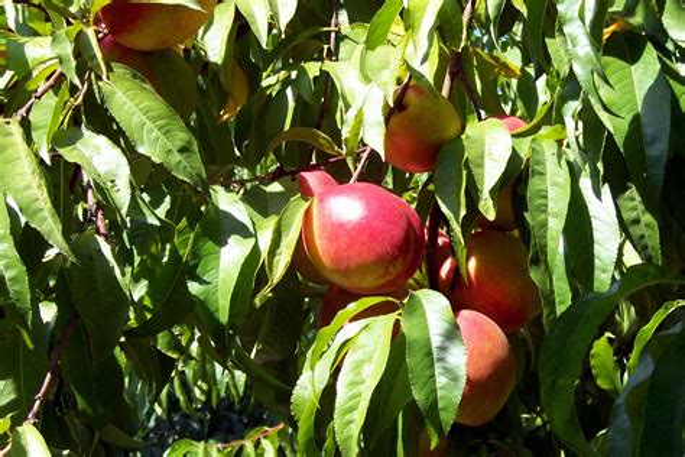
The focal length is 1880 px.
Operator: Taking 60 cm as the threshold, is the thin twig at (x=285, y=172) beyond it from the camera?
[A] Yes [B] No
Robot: A
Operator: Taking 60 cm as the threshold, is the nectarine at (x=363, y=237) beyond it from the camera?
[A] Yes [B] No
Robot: A
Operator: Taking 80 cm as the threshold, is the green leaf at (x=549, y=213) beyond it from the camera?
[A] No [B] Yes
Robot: B
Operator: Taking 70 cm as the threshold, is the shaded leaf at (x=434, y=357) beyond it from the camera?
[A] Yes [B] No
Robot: A
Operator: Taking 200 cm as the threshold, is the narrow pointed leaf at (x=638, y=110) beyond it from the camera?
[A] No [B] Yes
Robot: A
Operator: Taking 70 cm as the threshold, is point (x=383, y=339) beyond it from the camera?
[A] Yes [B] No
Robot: A
